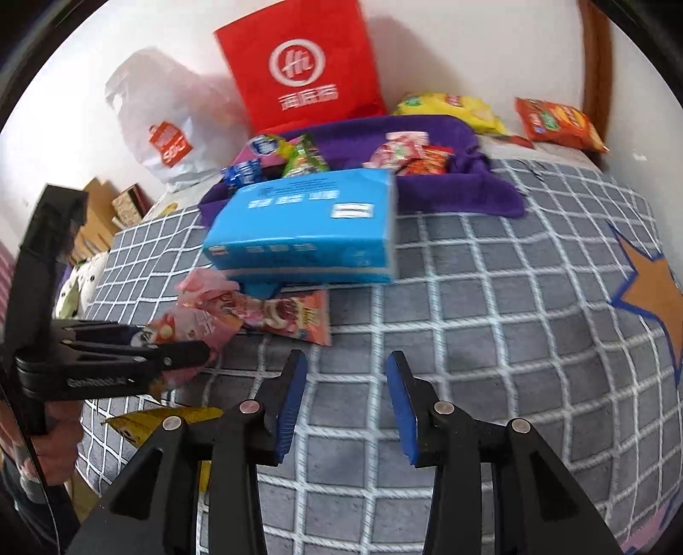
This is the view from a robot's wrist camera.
**Is pixel (529, 99) more in the foreground than the purple felt basket at (461, 188)?**
No

**Is the yellow chip bag at (453, 107) more in the foreground than pixel (461, 244)?**
No

**Is pixel (485, 412) more in the foreground than pixel (226, 286)?**
Yes

**Is pixel (333, 310) more in the foreground than pixel (383, 249)?**
No

**what is distance between the purple felt basket at (461, 188) and the yellow chip bag at (453, 107)
Tell me briefly.**
24.0 centimeters or so.

**distance from camera to pixel (220, 421)? Tell me briefly.**
Close to 6.5 centimeters.

